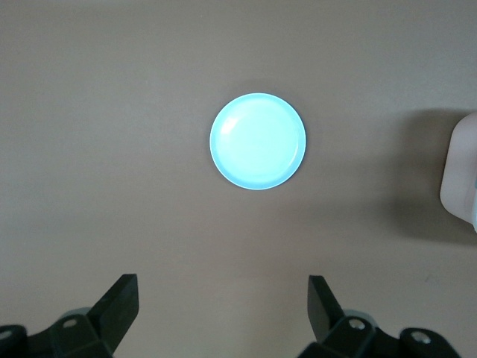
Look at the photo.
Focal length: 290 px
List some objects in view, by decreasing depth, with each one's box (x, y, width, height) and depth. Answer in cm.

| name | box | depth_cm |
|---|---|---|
| light blue round plate | [209, 93, 97, 97] | 56.8 |
| white plastic container | [440, 113, 37, 118] | 48.9 |

